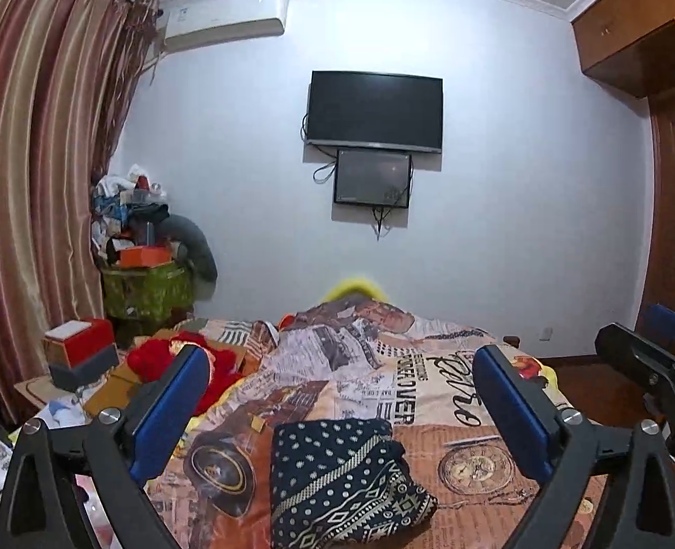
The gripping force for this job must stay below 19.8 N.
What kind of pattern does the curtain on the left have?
Vertical stripes
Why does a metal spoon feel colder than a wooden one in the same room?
Metal conducts heat away from your hand faster than wood does.
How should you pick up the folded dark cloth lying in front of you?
Pinch a fold gently and lift slowly
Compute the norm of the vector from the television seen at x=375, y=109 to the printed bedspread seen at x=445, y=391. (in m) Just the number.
1.45
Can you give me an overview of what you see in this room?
I see a bedroom with a bed covered in printed fabric, and a folded dark patterned cloth lying on it. Two screens hang on the pale far wall, with an air conditioner at the upper left. Striped curtains and piles of belongings are on the left, and wooden cabinetry is on the right.
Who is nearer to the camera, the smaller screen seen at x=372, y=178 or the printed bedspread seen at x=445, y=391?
printed bedspread
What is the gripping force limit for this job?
19.8 N
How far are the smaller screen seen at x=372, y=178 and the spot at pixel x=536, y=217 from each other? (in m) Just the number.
1.02
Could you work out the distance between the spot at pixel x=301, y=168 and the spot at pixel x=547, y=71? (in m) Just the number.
1.73
